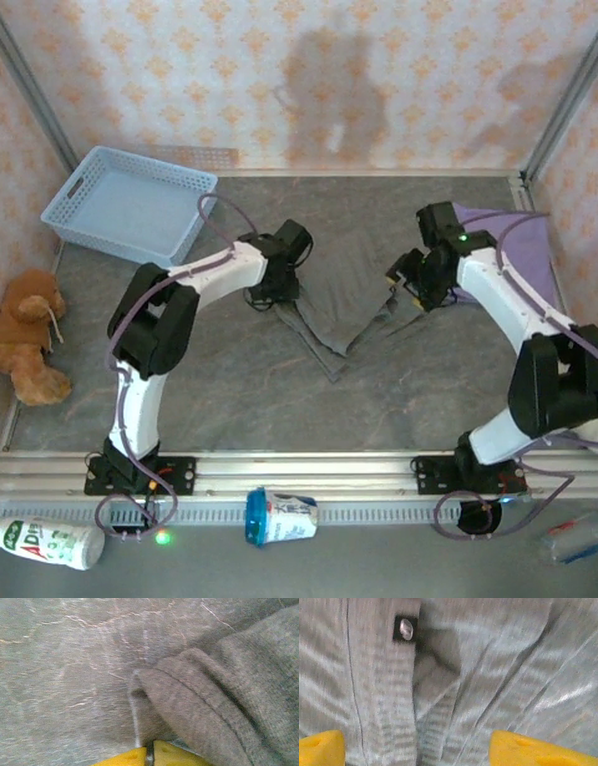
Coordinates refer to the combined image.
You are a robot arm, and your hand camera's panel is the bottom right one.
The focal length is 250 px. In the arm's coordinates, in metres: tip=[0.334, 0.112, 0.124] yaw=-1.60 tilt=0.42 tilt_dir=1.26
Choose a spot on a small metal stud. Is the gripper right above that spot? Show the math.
Small metal stud: pixel (406, 628)
Spot straight below the gripper: (474, 650)
Gap right in the image ~ -0.032 m
Gap up in the image ~ 0.026 m
Image right, in the arm's axes = (cos(yaw), sin(yaw)) = (cos(-1.60), sin(-1.60)) = (-0.029, -1.000)
Image up, in the arm's axes = (-sin(yaw), cos(yaw)) = (1.000, -0.029)
Move = gap right * image right + gap up * image up = -0.032 * (-0.029, -1.000) + 0.026 * (1.000, -0.029) = (0.027, 0.031) m
Target = tip + move = (0.334, 0.112) + (0.027, 0.031) = (0.361, 0.143) m
Length of the move = sqrt(0.027**2 + 0.031**2) = 0.041 m
Lined up (within 0.02 m)? 0.041 >= 0.02, so no
